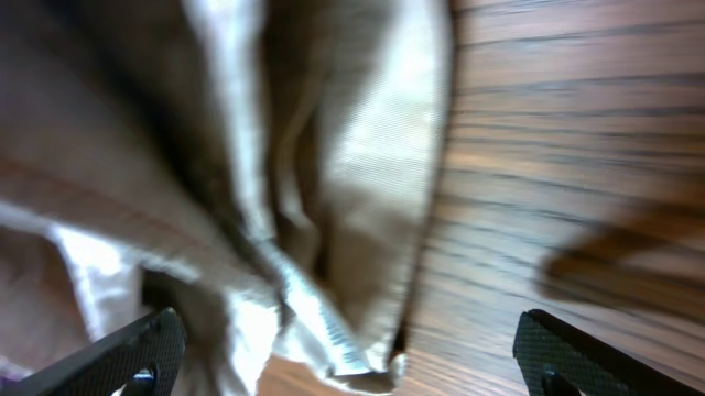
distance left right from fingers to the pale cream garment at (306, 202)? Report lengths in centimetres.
left by 1.5 centimetres

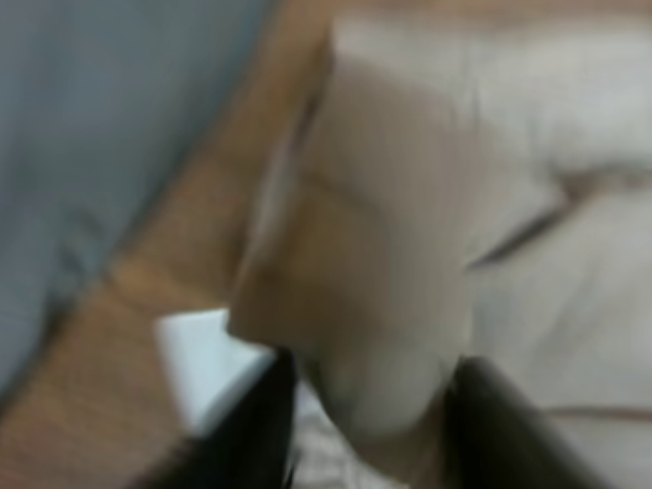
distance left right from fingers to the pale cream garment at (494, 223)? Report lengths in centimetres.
right by 3.6 centimetres

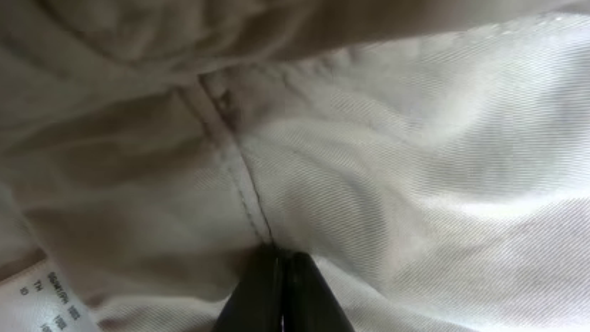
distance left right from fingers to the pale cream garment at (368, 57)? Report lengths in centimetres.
right by 1.5 centimetres

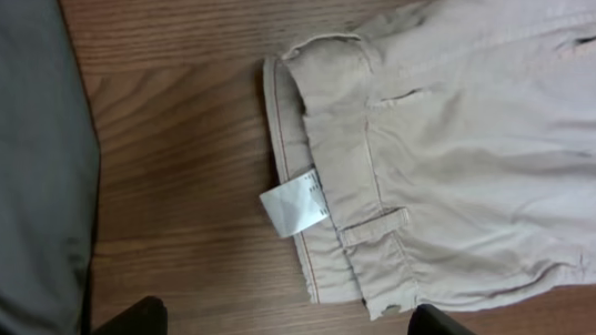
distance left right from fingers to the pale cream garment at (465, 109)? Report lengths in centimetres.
right by 13.6 centimetres

